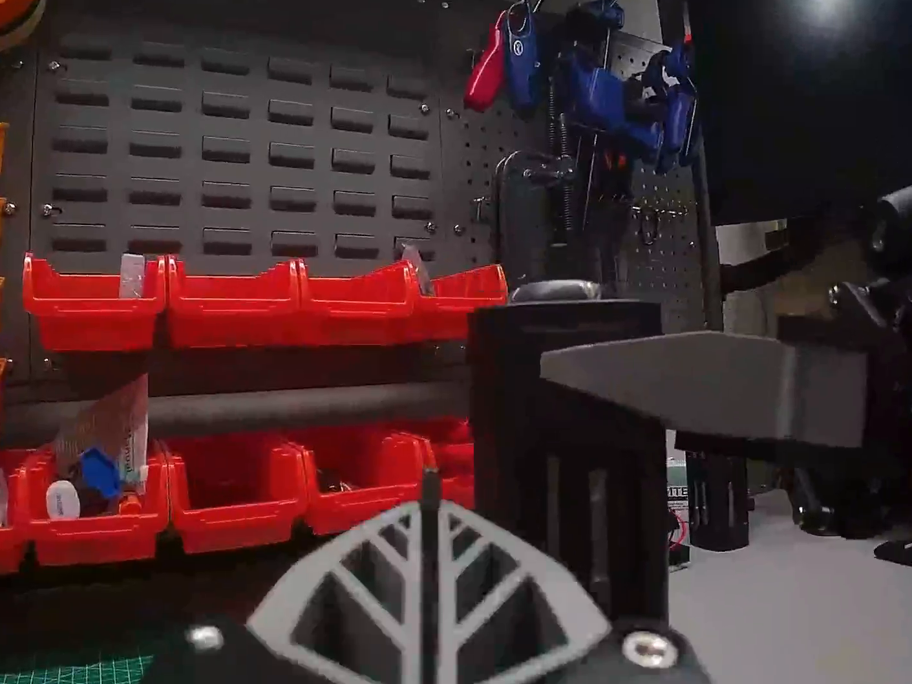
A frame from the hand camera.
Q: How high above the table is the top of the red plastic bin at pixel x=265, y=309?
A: Its top is 0.307 m up.
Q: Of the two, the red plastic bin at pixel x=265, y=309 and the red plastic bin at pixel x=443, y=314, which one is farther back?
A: The red plastic bin at pixel x=443, y=314 lies farther out.
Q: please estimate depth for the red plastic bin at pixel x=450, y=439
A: About 0.628 m from the camera.
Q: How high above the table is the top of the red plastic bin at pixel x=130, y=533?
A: Its top is 0.151 m up.
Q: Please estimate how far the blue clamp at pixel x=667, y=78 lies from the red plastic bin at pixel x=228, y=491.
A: About 0.803 m, straight-line.
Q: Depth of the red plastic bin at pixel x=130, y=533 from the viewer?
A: Depth: 0.439 m.
